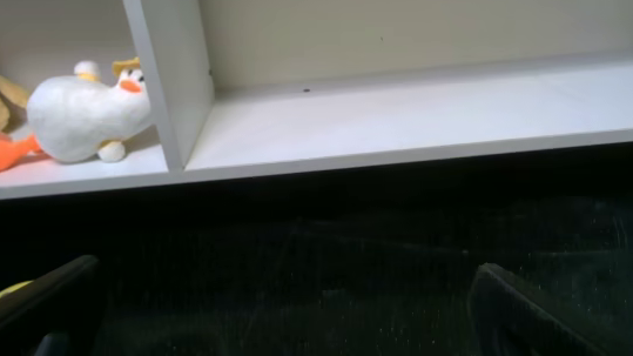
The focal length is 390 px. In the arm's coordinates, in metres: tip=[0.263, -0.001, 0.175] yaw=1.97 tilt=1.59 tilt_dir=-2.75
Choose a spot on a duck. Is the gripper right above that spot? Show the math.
Duck: pixel (85, 114)
Where the gripper would land: below the picture
Offset right in the picture ~ -0.177 m
Offset up in the picture ~ 0.217 m
Picture right, in the arm's axes = (cos(yaw), sin(yaw)) = (cos(1.97), sin(1.97)) = (-0.389, 0.921)
Picture up, in the arm's axes = (-sin(yaw), cos(yaw)) = (-0.921, -0.389)
Move = offset right * picture right + offset up * picture up = -0.177 * (-0.389, 0.921) + 0.217 * (-0.921, -0.389) = (-0.131, -0.247) m
Target = tip + move = (0.263, -0.001) + (-0.131, -0.247) = (0.132, -0.248) m
Distance to move = sqrt((-0.131)**2 + (-0.247)**2) = 0.280 m
Lined up (within 0.02 m)? 0.280 >= 0.02, so no
